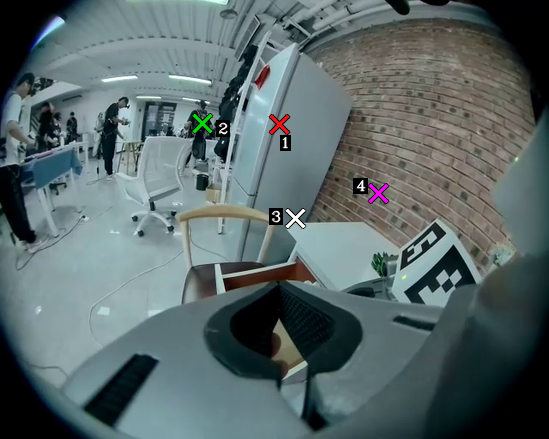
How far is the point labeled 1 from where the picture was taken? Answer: About 55.8 centimetres
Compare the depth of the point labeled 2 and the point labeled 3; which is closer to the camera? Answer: The point labeled 3
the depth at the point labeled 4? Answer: About 64.4 centimetres
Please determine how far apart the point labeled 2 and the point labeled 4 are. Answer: About 333.2 centimetres
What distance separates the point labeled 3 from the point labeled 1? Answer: About 64.6 centimetres
